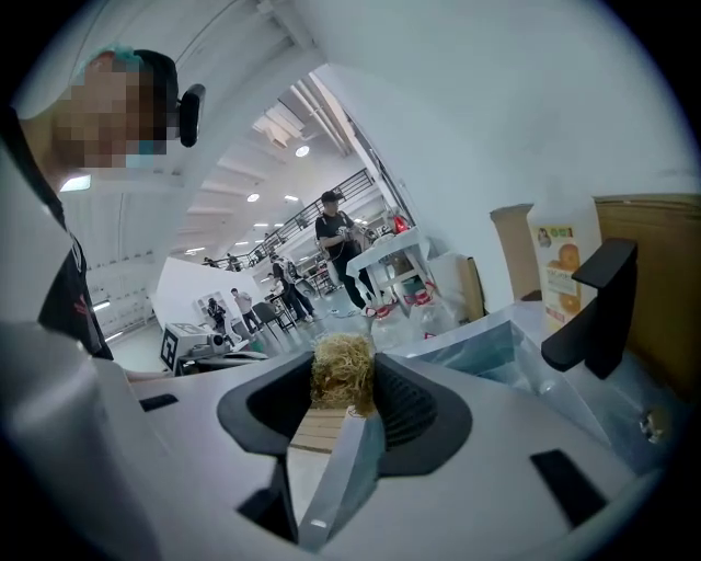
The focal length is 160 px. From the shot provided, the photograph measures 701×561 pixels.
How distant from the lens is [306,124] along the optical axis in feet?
12.659

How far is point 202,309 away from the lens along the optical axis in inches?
155.45

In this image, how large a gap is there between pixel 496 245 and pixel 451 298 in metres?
0.665

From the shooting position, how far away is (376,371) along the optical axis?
96mm

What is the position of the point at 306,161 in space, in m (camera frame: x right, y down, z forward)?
(-1.522, -4.026, 5.125)

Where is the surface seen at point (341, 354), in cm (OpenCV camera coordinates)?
(-0.5, 5.0, 9.7)

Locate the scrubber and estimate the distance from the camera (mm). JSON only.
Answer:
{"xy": [342, 374], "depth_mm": 95}

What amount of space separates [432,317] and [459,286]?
0.396m

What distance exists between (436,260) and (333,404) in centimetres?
113.7

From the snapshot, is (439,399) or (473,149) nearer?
(439,399)

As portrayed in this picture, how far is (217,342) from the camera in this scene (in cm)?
22.1

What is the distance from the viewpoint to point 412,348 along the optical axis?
1.251 ft

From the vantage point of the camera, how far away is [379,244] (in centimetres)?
126.0

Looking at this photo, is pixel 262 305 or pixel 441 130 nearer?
pixel 441 130

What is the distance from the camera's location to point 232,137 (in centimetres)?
109.1

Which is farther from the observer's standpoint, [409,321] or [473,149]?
[409,321]

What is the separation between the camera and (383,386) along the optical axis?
0.291 ft

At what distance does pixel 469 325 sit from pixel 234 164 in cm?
630.2
